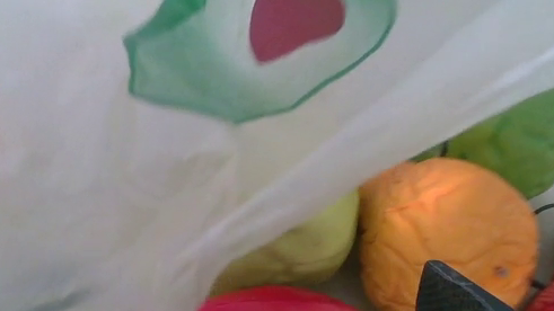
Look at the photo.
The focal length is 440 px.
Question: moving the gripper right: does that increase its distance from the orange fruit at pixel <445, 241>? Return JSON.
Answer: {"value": false}

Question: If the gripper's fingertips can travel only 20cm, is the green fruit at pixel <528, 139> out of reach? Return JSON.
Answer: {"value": false}

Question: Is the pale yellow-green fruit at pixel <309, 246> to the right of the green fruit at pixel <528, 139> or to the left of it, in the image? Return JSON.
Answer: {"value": "left"}

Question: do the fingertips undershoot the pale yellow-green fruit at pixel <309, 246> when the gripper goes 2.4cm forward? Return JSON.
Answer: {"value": true}

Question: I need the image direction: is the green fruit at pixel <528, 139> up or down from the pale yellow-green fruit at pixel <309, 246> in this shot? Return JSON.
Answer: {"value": "up"}

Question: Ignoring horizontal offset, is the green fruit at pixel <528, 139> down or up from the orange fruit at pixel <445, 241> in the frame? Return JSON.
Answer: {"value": "up"}

